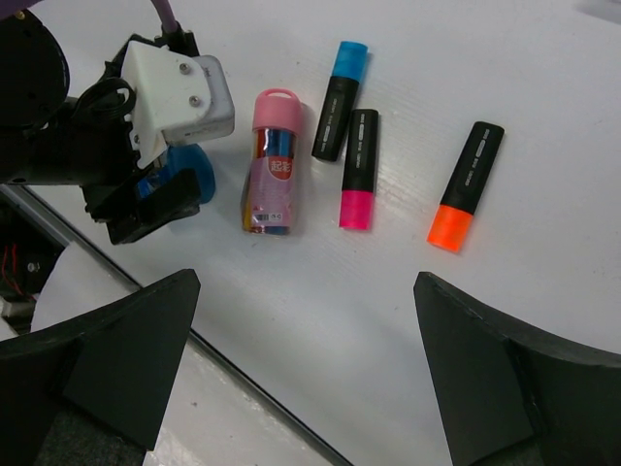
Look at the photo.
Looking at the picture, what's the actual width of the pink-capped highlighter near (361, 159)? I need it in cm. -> about 2.7 centimetres
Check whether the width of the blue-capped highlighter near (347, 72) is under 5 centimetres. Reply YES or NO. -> YES
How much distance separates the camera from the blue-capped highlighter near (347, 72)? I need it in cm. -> about 33.2 centimetres
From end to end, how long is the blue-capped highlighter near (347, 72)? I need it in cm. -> about 10.6 centimetres
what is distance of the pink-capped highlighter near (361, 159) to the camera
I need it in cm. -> about 32.6 centimetres
